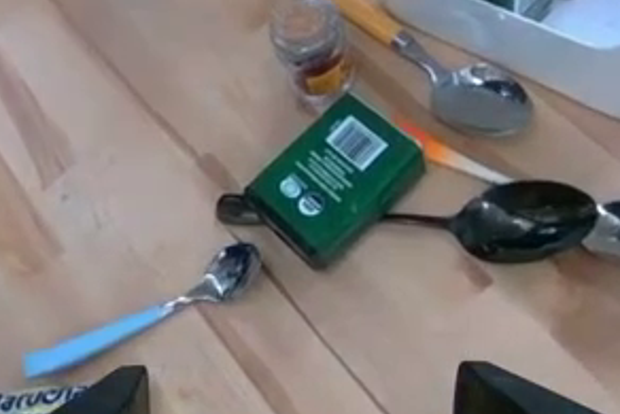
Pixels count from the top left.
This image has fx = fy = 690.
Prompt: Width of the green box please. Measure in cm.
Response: roughly 8.1 centimeters

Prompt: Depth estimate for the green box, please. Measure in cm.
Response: roughly 36.2 centimeters

